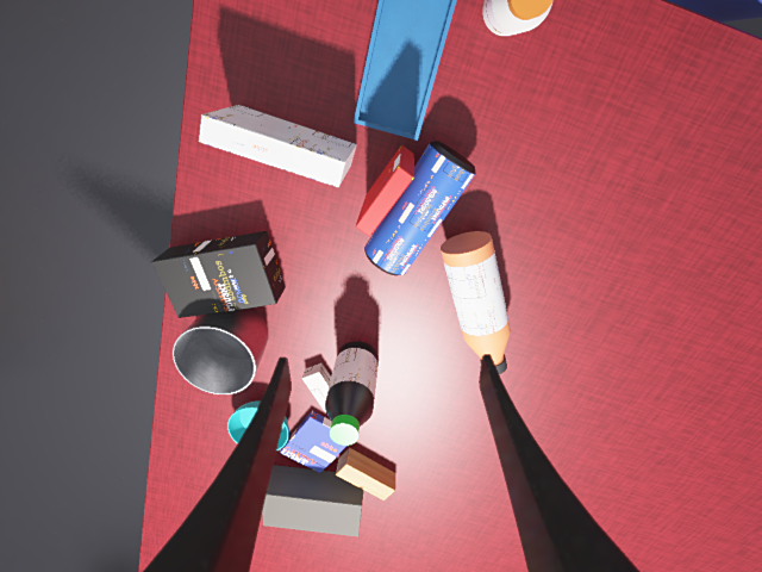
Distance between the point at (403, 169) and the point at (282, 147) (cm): 10.3
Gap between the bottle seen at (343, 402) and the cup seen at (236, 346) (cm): 8.6
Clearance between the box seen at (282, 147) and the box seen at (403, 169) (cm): 3.0
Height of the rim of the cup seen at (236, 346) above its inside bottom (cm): 6.3
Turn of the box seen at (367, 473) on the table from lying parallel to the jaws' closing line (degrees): 36
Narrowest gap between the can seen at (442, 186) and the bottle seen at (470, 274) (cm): 1.6
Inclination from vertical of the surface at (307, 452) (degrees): 90
